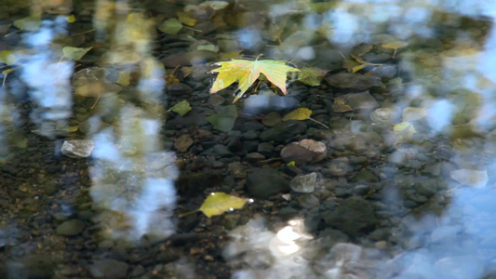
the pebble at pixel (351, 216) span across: 2.9 in
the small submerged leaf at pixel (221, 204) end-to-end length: 2.8 in
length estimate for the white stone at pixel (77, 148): 2.1 in
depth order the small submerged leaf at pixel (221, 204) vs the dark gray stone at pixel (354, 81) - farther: the dark gray stone
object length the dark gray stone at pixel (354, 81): 4.1 in
